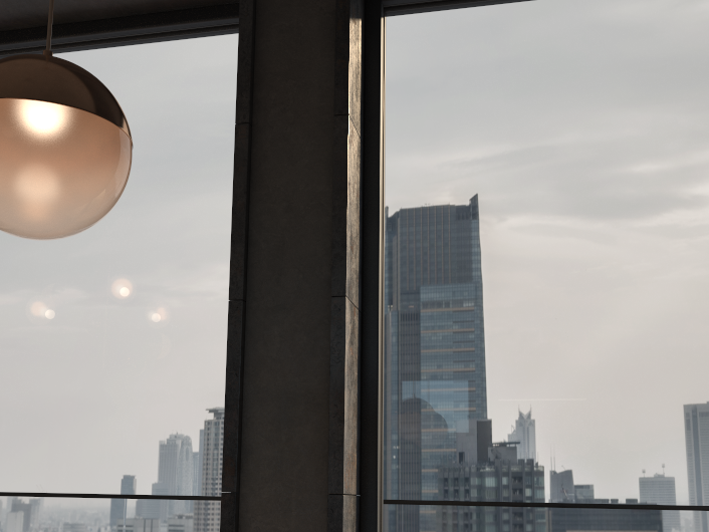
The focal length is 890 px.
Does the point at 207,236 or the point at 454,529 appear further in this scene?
the point at 207,236

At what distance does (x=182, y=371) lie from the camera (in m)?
3.09

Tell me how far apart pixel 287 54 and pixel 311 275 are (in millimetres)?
768

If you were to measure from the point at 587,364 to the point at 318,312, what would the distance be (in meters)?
0.87

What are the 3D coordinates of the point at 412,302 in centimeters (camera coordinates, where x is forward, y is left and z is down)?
(299, -19, 12)

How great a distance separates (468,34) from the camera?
3203mm

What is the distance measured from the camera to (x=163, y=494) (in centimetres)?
298

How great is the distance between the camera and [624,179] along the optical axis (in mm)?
2963

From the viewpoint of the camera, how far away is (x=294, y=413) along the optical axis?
2.69 metres

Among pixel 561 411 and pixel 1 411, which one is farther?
pixel 1 411

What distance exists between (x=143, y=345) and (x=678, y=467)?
183 cm

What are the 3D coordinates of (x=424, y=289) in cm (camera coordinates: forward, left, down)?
(299, -23, 8)

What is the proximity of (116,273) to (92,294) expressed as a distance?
12 centimetres

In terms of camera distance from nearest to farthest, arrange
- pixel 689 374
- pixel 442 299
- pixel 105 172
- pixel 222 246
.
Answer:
pixel 105 172
pixel 689 374
pixel 442 299
pixel 222 246

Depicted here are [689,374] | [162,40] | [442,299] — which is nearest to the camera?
[689,374]

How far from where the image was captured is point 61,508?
3041 millimetres

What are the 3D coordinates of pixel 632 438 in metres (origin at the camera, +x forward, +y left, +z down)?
(2.74, -0.86, 0.53)

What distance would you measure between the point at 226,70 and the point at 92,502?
65.0 inches

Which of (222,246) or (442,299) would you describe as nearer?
(442,299)

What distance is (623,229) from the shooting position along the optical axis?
2920mm

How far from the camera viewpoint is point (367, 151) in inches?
123

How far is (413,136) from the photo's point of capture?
10.3ft

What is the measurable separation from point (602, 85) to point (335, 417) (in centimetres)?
143
